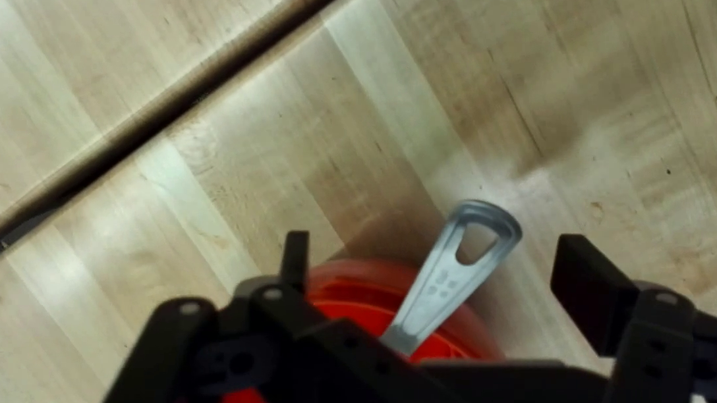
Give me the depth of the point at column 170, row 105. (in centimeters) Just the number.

25.9

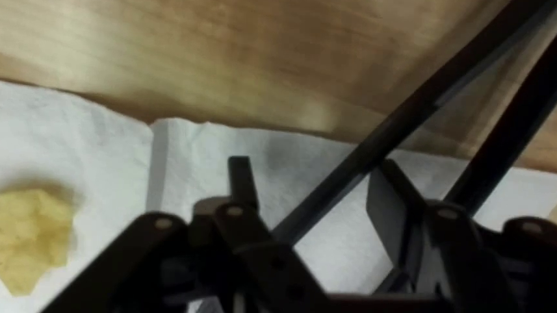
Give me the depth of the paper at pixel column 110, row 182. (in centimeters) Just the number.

18.6

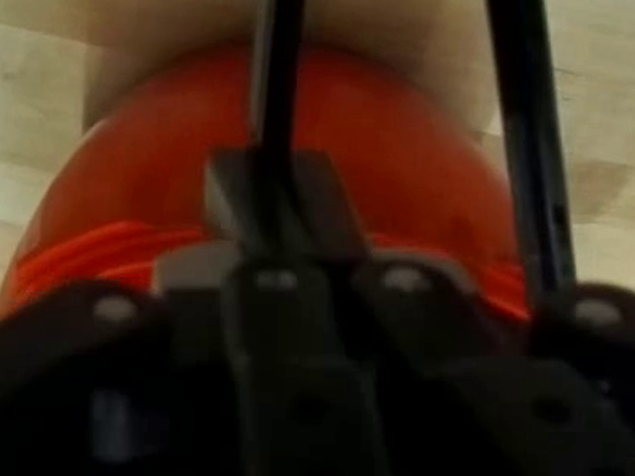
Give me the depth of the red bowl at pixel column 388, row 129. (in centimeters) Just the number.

26.2

